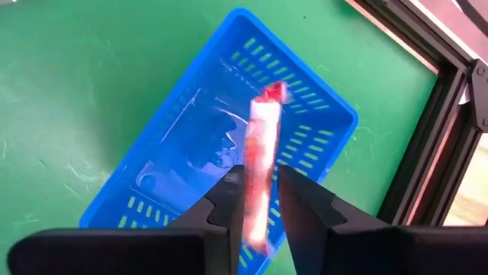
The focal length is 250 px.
Looking down the gripper's axis, how far ahead of the tips is the blue bin at (228, 145)?
=> Around 100 millimetres.
Sideways move to line up with the blue bin at (228, 145), please.
=> Left: 24 millimetres.
what sideways move puts the gripper in line with the candy bar at (260, 165)?
=> Left: 4 millimetres.
